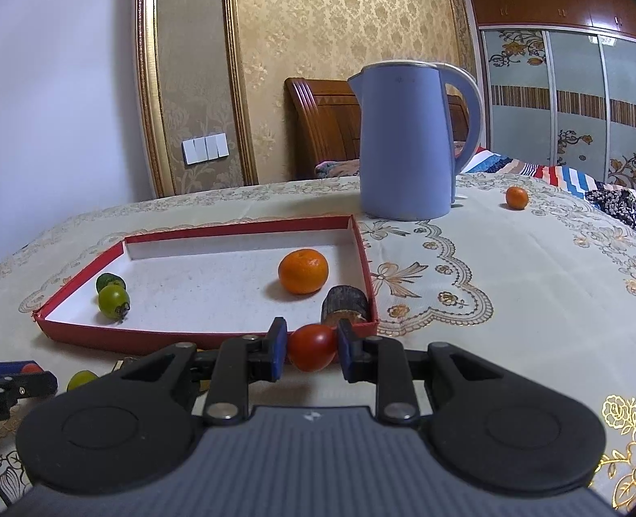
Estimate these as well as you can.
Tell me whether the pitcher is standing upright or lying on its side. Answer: Standing upright
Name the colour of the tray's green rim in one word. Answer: Red
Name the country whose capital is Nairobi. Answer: Kenya
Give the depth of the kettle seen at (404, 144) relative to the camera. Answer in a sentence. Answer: The camera sees the kettle seen at (404, 144) at a depth of 38.3 centimeters.
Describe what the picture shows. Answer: A black gripper reaches over a table with a patterned tablecloth, holding a small red tomato-like item near a shallow tray of small fruits, with a pitcher behind it.
